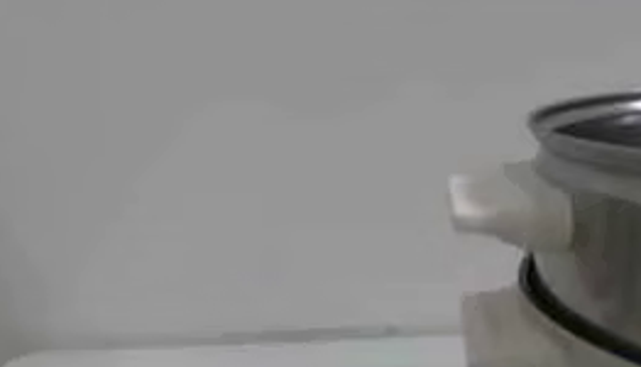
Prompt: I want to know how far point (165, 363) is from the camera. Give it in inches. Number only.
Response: 25.7

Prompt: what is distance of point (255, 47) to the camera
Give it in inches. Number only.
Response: 25.4

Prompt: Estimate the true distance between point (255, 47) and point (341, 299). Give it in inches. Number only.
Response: 8.7

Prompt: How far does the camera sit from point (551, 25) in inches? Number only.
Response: 25.0

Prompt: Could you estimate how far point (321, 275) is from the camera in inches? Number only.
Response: 26.9

